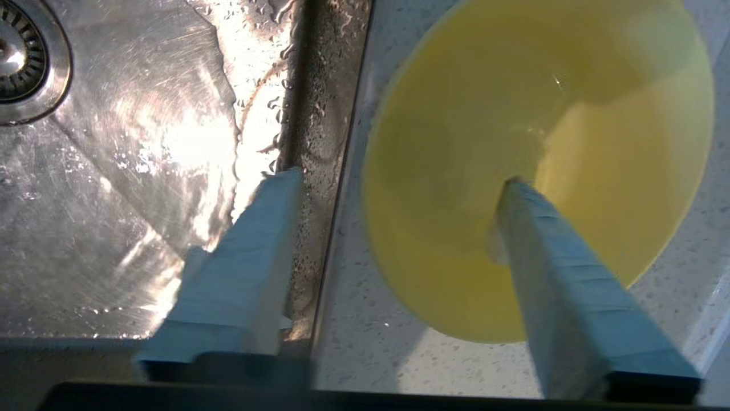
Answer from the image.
Question: Has the spot at <68, 333> got more than 60 cm of space between it and the camera?
[a] Yes [b] No
Answer: [b]

Question: How much deeper does the spot at <106, 355> sit in the image than the bowl near <456, 172>?
[a] 19 cm [b] 9 cm [c] 13 cm
Answer: [a]

Question: does the camera sit more than 20 cm from the spot at <32, 140>
[a] No [b] Yes
Answer: [b]

Question: I'd like the distance from the camera to the spot at <114, 150>.
[a] 12 cm [b] 8 cm [c] 20 cm [d] 32 cm
Answer: [d]

